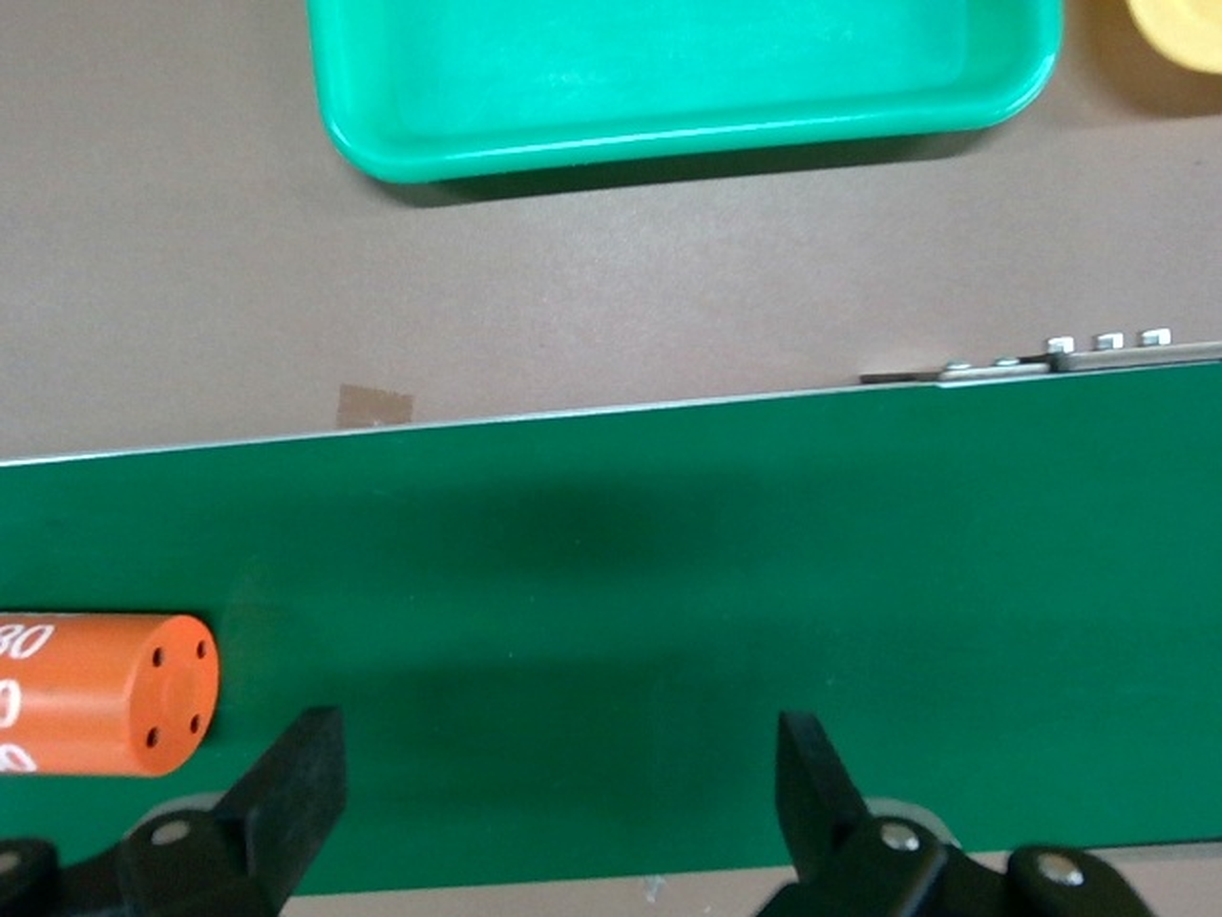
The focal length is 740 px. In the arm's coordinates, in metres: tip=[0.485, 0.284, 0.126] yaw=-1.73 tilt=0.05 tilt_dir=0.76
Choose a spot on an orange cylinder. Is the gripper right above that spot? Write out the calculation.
Orange cylinder: at (104, 692)
Going straight down, the gripper lands at: (586, 640)
Offset right in the picture ≈ -0.126 m
Offset up in the picture ≈ -0.003 m
Picture right, in the arm's axes = (cos(yaw), sin(yaw)) = (cos(-1.73), sin(-1.73)) = (-0.159, -0.987)
Picture up, in the arm's axes = (-sin(yaw), cos(yaw)) = (0.987, -0.159)
Move = offset right * picture right + offset up * picture up = -0.126 * (-0.159, -0.987) + (-0.003) * (0.987, -0.159) = (0.017, 0.125) m
Goal = tip + move = (0.485, 0.284) + (0.017, 0.125) = (0.502, 0.409) m
Length of the move = sqrt(0.017^2 + 0.125^2) = 0.126 m
Lined up (within 0.02 m)? 0.126 >= 0.02, so no
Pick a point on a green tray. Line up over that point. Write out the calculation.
Green tray: at (434, 86)
Going straight down, the gripper lands at: (586, 640)
Offset right in the picture ≈ -0.060 m
Offset up in the picture ≈ 0.189 m
Picture right, in the arm's axes = (cos(yaw), sin(yaw)) = (cos(-1.73), sin(-1.73)) = (-0.159, -0.987)
Picture up, in the arm's axes = (-sin(yaw), cos(yaw)) = (0.987, -0.159)
Move = offset right * picture right + offset up * picture up = -0.060 * (-0.159, -0.987) + 0.189 * (0.987, -0.159) = (0.196, 0.029) m
Goal = tip + move = (0.485, 0.284) + (0.196, 0.029) = (0.681, 0.313) m
Length of the move = sqrt(0.196^2 + 0.029^2) = 0.198 m
Lined up to begin with (within 0.02 m)? 0.198 >= 0.02, so no
